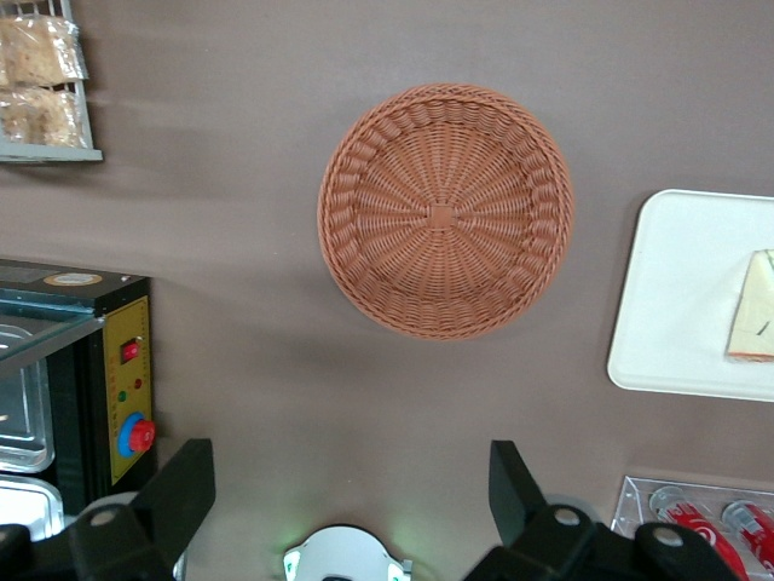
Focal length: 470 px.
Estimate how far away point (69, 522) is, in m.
0.603
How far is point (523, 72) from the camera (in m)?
0.545
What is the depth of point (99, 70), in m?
0.570
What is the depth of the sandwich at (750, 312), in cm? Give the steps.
Real span ≈ 13.7 cm
Edge pixels: (750, 259), (750, 360)
Span in the image = 360 − 259 = 101 px
Distance from the camera = focal length × real span ÷ span in the image = 470 × 13.7 ÷ 101 = 63.8 cm
